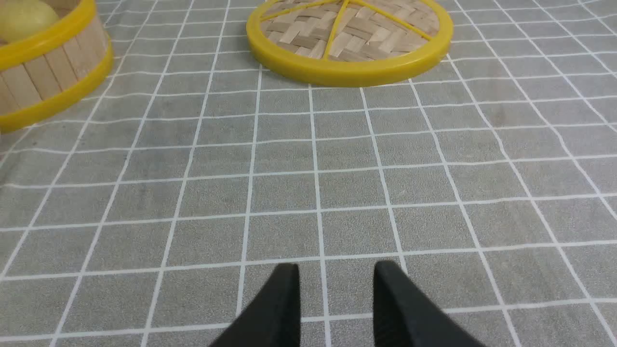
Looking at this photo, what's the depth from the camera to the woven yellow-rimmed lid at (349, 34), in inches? 17.4 inches
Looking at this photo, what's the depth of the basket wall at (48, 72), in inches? 14.9 inches
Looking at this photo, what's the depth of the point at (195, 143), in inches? 14.1 inches
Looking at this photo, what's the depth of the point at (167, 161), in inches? 13.5 inches
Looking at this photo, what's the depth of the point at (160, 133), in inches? 14.6 inches
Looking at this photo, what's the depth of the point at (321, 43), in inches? 17.2 inches
